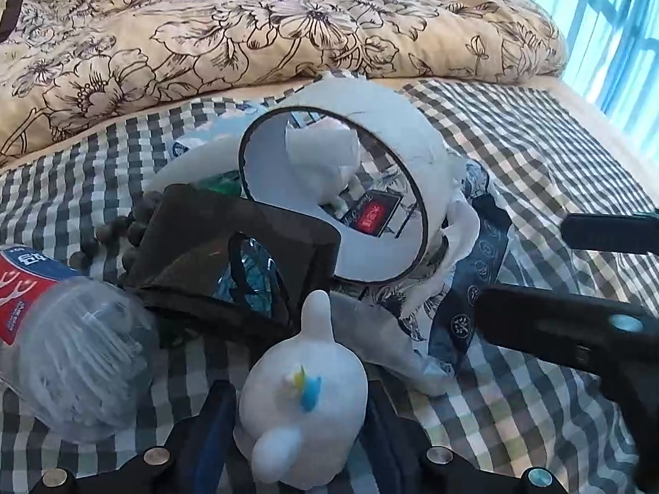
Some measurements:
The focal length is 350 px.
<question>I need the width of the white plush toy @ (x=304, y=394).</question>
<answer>3.5cm</answer>
